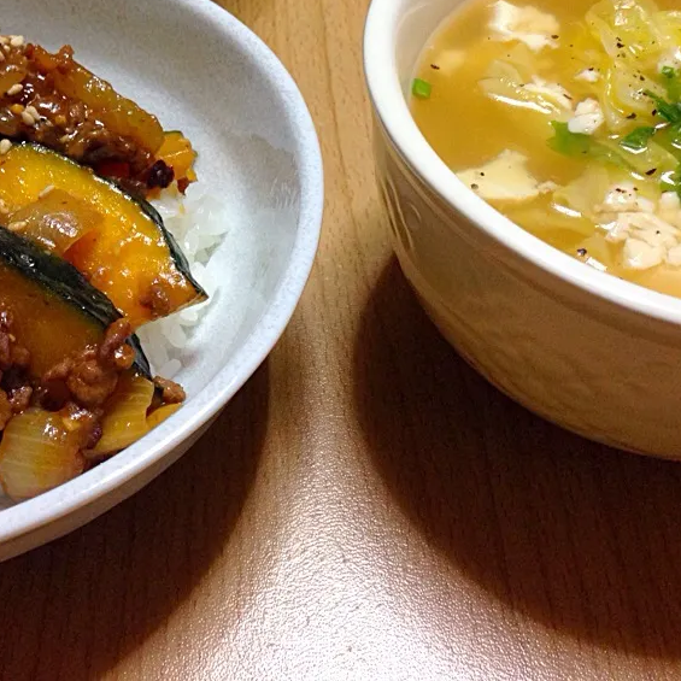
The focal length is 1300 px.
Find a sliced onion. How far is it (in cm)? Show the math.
Location: (37, 453)
Edge pixels: (0, 483), (78, 429)
Apparent size = √((78 − 0)² + (483 − 429)²) = 95 px
Actual size ≈ 1.8 cm
Distance from the camera = focal length × actual size / apparent size = 1300 × 1.8 / 95 = 24.6 cm
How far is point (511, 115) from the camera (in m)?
0.274
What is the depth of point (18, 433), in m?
0.249
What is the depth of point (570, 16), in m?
0.292
